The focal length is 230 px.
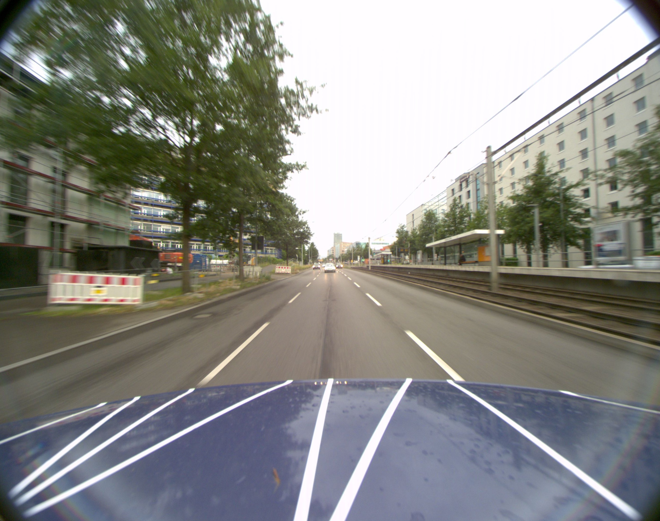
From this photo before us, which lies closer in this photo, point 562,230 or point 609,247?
point 609,247

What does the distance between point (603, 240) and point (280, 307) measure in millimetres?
16250

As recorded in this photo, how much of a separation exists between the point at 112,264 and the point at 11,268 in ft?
31.1

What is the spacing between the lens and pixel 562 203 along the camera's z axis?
25887 millimetres

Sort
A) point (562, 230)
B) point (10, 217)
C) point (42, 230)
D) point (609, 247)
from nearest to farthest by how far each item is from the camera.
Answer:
point (609, 247) → point (10, 217) → point (42, 230) → point (562, 230)

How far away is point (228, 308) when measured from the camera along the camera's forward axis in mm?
8925

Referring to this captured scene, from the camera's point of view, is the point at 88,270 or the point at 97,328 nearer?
the point at 97,328

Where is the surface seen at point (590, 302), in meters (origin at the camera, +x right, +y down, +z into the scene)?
(10.36, 1.56, 9.27)

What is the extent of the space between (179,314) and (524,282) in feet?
61.1

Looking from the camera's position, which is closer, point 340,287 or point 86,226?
point 340,287

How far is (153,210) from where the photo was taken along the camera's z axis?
54454mm

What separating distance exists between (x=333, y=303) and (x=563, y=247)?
1353 inches

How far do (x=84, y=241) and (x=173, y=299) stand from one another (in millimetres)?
12454

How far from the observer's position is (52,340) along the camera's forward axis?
5082mm

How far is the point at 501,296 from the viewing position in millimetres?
10760

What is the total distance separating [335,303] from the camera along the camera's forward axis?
9099 millimetres

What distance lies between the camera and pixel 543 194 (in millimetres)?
27653

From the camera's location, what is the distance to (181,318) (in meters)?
7.36

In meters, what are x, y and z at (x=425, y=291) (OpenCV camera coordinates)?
(4.64, 1.39, 11.46)

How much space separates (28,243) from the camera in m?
12.9

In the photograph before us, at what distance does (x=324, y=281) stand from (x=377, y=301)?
10274 mm

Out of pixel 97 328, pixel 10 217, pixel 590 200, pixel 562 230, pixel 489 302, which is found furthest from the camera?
pixel 590 200

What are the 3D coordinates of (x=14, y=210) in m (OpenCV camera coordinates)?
(-16.38, -2.70, 11.97)
